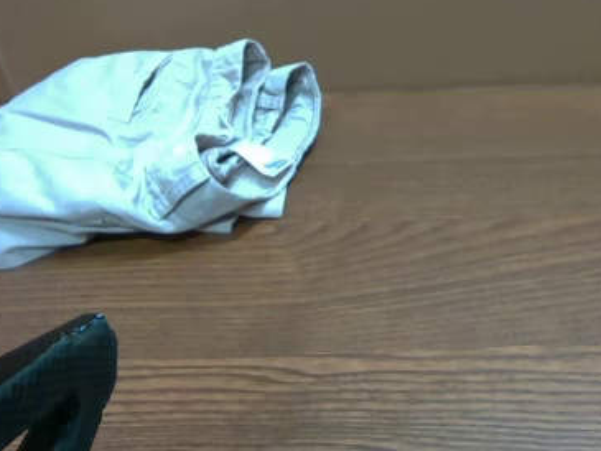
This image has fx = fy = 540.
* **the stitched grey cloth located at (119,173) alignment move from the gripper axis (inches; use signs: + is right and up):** [-7.1, -4.2]
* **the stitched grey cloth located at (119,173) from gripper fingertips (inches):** 13.3
